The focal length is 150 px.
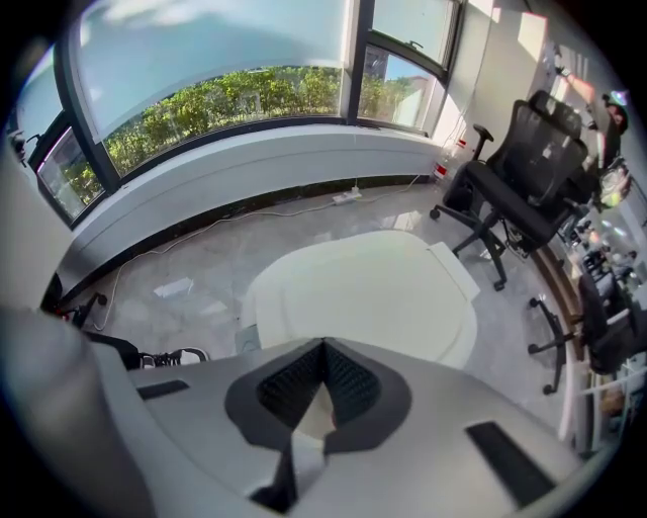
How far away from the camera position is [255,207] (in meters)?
0.826

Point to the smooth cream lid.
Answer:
(374, 294)

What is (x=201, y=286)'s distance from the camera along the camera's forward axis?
0.567 meters

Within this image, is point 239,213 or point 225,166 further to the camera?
point 239,213

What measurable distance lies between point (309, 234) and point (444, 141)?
1.485m

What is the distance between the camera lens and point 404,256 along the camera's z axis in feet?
0.563

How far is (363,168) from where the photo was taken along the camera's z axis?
0.879 meters

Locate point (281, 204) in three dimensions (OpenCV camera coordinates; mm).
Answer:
(-256, -350, 873)

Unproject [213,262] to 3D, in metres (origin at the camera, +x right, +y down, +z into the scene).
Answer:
(-0.525, -0.001, 0.637)

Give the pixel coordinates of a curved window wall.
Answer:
[223, 72]

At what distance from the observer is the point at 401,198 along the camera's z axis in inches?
38.80

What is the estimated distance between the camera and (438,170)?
953mm

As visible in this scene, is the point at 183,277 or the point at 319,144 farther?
the point at 319,144

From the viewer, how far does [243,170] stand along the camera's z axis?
631 millimetres

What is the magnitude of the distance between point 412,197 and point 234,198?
3.954 ft

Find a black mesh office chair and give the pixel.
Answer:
[525,162]

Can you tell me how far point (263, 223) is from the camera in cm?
78.5

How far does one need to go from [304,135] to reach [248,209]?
50.9 centimetres

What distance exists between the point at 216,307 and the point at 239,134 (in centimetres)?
94.2

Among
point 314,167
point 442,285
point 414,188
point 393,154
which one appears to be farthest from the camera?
point 414,188
